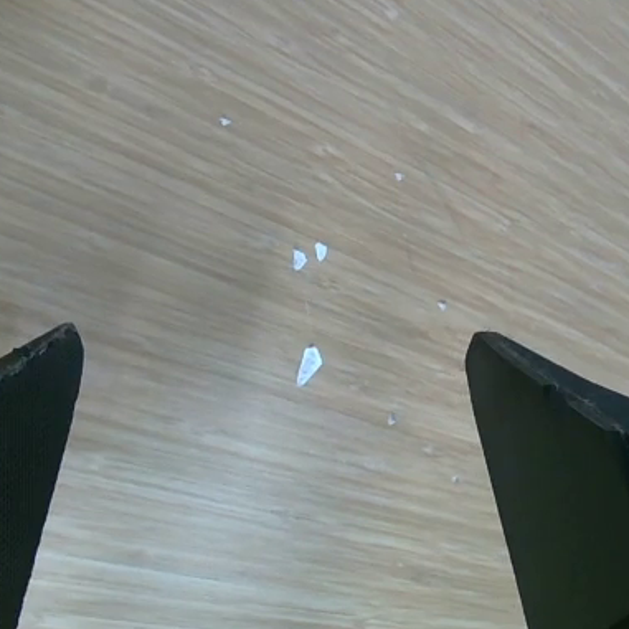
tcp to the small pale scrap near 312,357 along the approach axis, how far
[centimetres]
5 centimetres

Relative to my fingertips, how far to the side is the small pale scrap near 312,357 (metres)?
Right 0.01 metres

